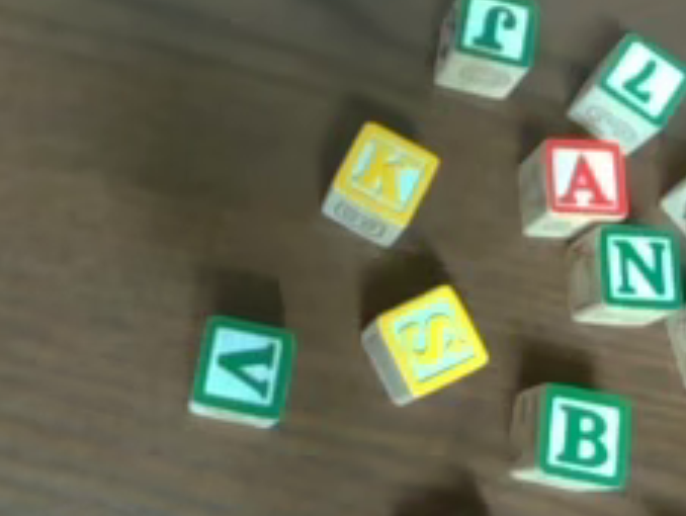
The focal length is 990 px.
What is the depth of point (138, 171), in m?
0.379
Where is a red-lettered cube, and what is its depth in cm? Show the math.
Location: (572, 171)
Endpoints: (520, 189), (626, 189)
Size in the image = 626 − 520 = 106 px
True size ≈ 3.7 cm
Distance from the camera = focal length × true size / size in the image = 990 × 3.7 / 106 = 34.6 cm
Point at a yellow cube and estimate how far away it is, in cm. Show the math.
Location: (423, 341)
Endpoints: (402, 304), (443, 386)
Size in the image = √((443 − 402)² + (386 − 304)²) = 92 px
True size ≈ 3.0 cm
Distance from the camera = focal length × true size / size in the image = 990 × 3.0 / 92 = 32.3 cm
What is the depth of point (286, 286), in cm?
36.8
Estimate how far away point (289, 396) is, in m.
0.355
